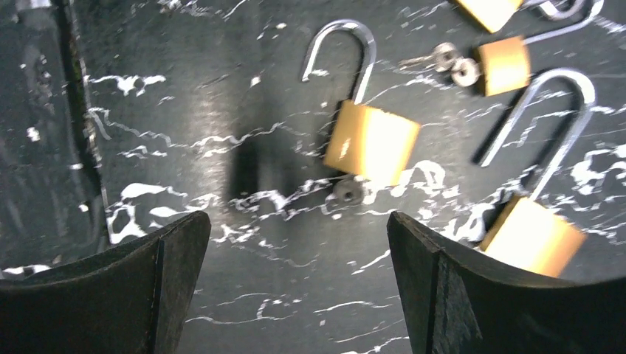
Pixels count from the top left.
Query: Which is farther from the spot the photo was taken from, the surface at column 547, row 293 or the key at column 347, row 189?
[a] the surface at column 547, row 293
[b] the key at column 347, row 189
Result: b
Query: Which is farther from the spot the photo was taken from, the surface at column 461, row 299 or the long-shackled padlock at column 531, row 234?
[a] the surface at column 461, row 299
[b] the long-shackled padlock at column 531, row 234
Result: b
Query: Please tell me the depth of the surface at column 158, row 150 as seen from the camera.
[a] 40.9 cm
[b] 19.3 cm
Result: b
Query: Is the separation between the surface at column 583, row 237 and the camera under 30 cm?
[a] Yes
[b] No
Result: a
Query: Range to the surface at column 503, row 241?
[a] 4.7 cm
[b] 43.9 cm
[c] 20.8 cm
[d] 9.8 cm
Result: c
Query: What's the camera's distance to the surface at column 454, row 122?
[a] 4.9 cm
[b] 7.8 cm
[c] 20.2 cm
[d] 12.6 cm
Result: c
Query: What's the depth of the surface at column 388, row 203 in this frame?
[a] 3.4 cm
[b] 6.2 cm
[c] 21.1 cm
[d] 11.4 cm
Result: c
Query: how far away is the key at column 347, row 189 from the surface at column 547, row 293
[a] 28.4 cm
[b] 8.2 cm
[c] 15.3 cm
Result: c
